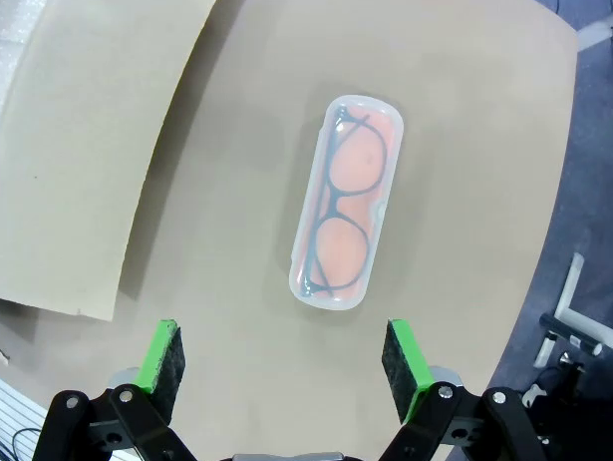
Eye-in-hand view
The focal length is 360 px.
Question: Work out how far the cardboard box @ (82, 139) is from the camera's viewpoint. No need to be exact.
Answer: The camera sees the cardboard box @ (82, 139) at a depth of 0.22 meters.

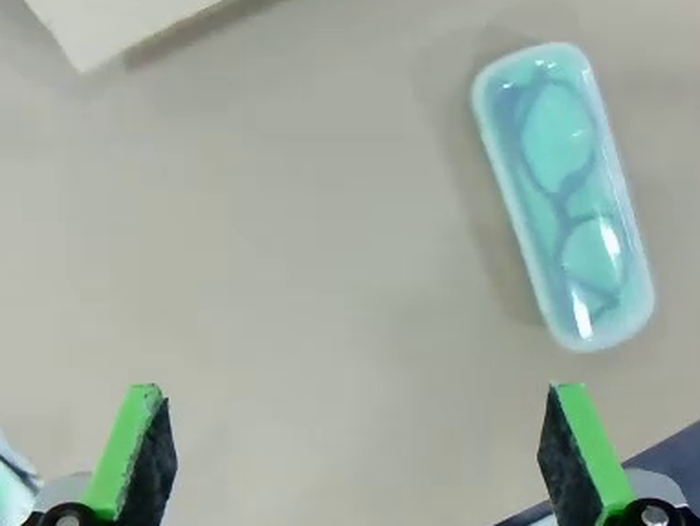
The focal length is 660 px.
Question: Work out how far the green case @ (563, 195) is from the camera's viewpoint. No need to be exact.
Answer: The camera sees the green case @ (563, 195) at a depth of 0.31 meters.

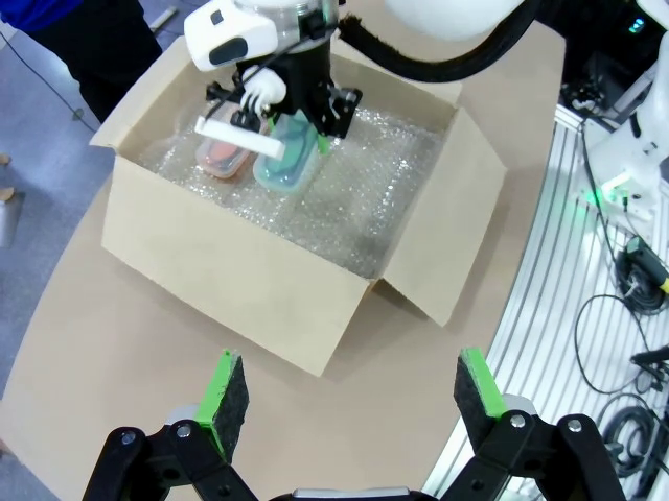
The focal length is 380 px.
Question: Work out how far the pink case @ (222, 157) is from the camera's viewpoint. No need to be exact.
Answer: The camera sees the pink case @ (222, 157) at a depth of 0.48 meters.

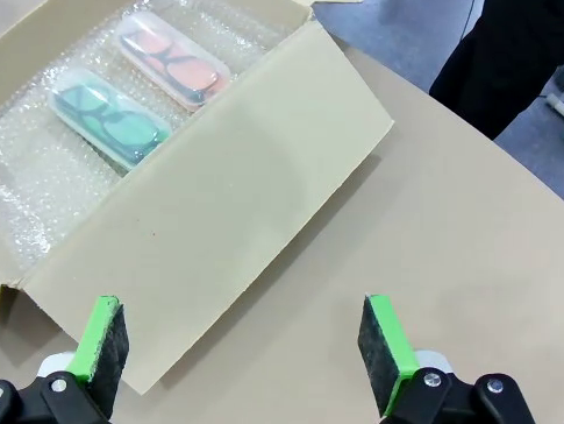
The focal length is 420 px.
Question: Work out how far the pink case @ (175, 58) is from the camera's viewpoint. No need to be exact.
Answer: The camera sees the pink case @ (175, 58) at a depth of 0.42 meters.

